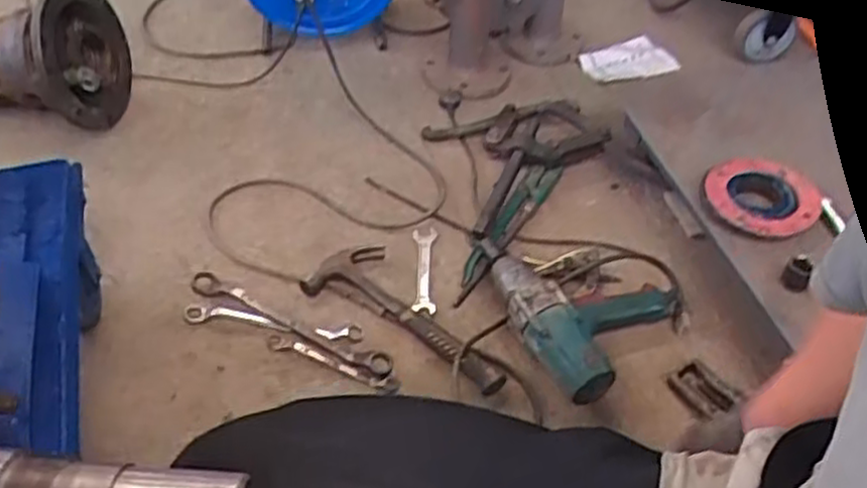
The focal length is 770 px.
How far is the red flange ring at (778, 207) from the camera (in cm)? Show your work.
Edges: (705, 173), (819, 218)
True span ≈ 18.5 cm
Apparent span = √((819 - 705)² + (218 - 173)²) = 123 px
Distance from the camera = focal length × true span / apparent span = 770 × 18.5 / 123 = 115.8 cm
